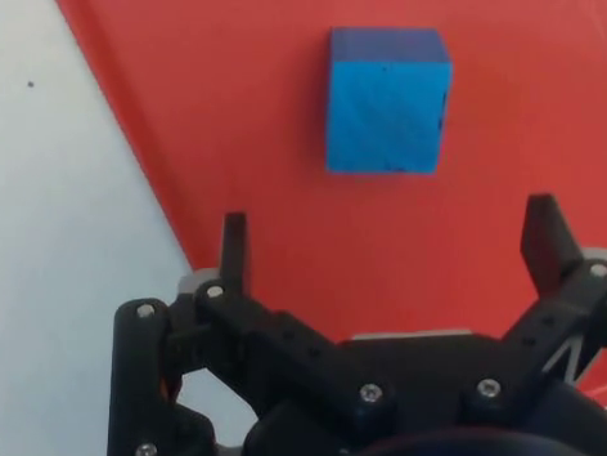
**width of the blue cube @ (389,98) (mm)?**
It measures about 49mm.

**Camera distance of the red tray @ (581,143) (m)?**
It's roughly 0.39m from the lens.

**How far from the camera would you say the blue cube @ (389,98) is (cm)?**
32cm, roughly.

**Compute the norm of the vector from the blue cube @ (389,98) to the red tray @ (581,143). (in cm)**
~12cm

